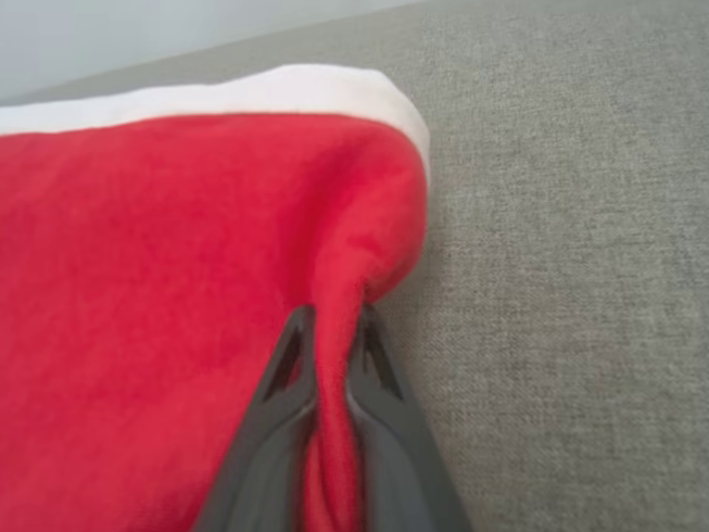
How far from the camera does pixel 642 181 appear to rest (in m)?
0.138

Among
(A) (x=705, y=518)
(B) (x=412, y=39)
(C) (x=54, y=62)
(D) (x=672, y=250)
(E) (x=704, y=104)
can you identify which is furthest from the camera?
(C) (x=54, y=62)

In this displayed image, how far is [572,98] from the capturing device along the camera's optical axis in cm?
16.8

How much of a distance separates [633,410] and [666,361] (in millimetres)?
13

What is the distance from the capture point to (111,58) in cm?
51.0

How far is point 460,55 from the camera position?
205 mm

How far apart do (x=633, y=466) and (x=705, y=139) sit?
0.094 metres

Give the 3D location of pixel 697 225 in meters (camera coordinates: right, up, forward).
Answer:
(0.080, 0.009, 0.125)

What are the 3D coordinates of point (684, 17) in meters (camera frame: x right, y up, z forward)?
(0.113, 0.085, 0.186)

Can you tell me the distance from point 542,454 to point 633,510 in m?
0.018

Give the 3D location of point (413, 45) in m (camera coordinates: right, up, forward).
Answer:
(0.024, 0.089, 0.223)

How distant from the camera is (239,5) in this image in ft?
1.487

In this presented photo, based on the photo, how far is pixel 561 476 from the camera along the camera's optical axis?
3.82 inches

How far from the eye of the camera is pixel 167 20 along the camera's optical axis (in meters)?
0.473

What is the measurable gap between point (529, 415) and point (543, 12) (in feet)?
0.567

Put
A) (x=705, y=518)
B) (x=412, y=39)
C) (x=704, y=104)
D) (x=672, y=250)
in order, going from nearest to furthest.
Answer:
(x=705, y=518), (x=672, y=250), (x=704, y=104), (x=412, y=39)

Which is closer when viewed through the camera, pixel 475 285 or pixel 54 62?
pixel 475 285

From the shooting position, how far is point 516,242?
135 millimetres

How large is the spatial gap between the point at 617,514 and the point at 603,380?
26 millimetres

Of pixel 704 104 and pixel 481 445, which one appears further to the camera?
pixel 704 104

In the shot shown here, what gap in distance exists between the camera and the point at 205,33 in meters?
0.477

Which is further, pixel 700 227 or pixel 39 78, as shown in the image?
pixel 39 78

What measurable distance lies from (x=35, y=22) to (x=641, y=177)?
549mm
